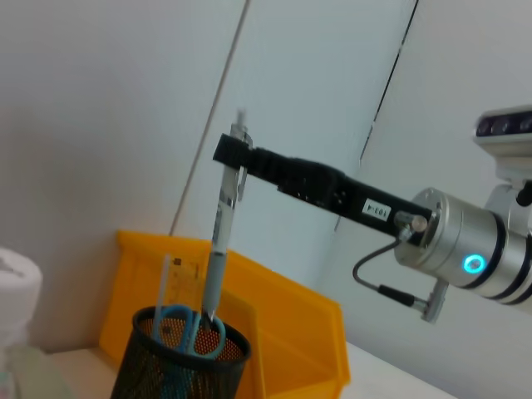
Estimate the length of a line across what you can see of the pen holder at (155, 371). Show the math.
Real size: about 7.4 cm
Edges: (126, 351), (240, 378)
Apparent size = sqrt((240 - 126)^2 + (378 - 351)^2) = 117 px
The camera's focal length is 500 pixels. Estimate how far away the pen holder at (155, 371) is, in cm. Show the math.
Distance = focal length * real size / apparent size = 500 * 7.4 / 117 = 31.6 cm
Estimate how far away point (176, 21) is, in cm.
45.9
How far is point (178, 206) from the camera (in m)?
0.546
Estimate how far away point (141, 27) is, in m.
0.434
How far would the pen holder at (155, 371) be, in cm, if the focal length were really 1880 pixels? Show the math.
Distance = focal length * real size / apparent size = 1880 * 7.4 / 117 = 118.9 cm
